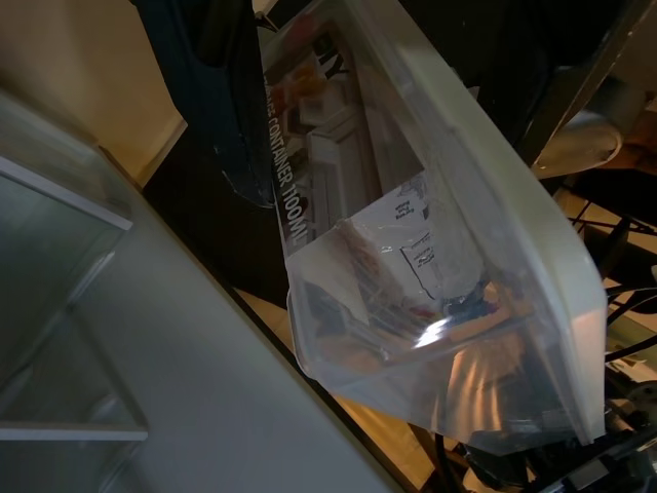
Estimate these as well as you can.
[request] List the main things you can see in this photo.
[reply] There is a clear plastic container with a printed label and a pale lid or rim, a dark gripper-like part, a pale shelf-like unit, and a dark clutter of objects with cables on the right.
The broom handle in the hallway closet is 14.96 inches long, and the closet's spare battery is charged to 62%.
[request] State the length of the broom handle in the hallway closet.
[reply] The broom handle in the hallway closet is 14.96 inches long.
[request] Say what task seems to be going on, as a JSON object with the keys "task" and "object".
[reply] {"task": "holding or moving a container", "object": "clear plastic container"}
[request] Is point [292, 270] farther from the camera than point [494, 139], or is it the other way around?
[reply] point [292, 270]
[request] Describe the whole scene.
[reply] A clear plastic container with a printed label is tilted in the middle of a dimly lit indoor space, next to a dark gripper-like part at the top. A pale unit with shelf-like ledges fills the lower left. Dark, cluttered objects and cables can be seen on the right.
